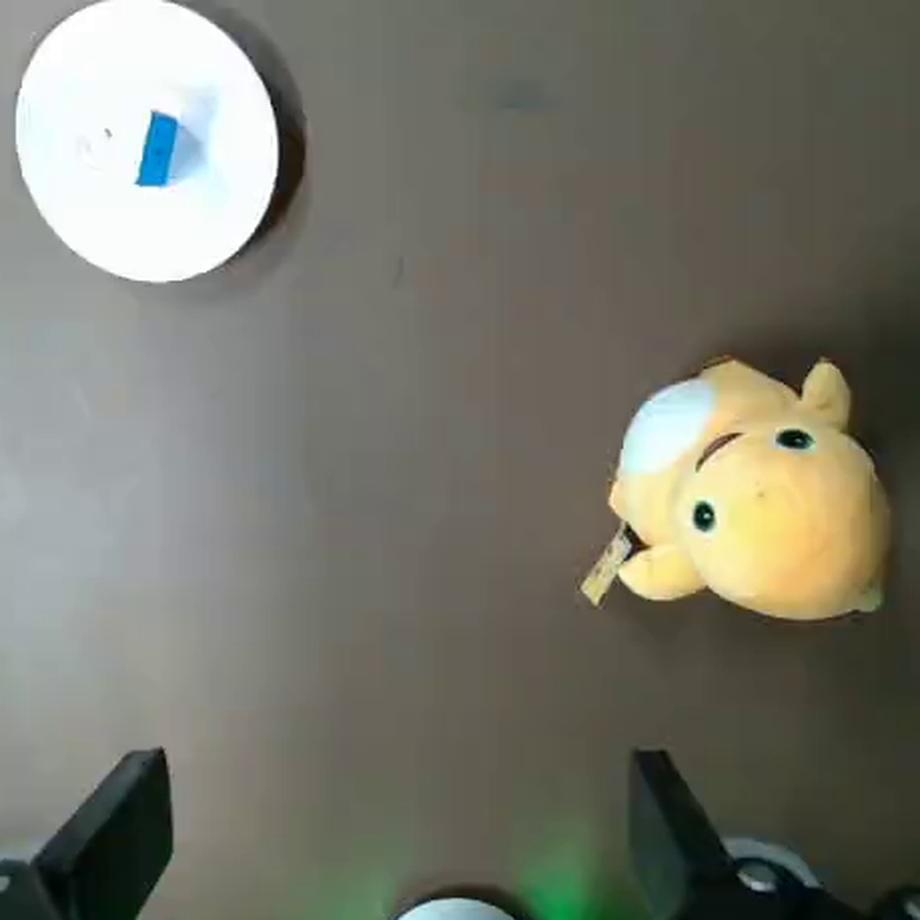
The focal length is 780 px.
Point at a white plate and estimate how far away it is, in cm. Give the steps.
Pixel: (119, 61)
Edges: (17, 141), (277, 141)
Size in pixels = 277 - 17 = 260 px
Actual size ≈ 18.5 cm
Depth = focal length * actual size / size in pixels = 780 * 18.5 / 260 = 55.5 cm
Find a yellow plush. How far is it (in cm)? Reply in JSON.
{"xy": [752, 502], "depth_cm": 38.8}
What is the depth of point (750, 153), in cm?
54.6
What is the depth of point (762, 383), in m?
0.519
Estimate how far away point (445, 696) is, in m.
0.663
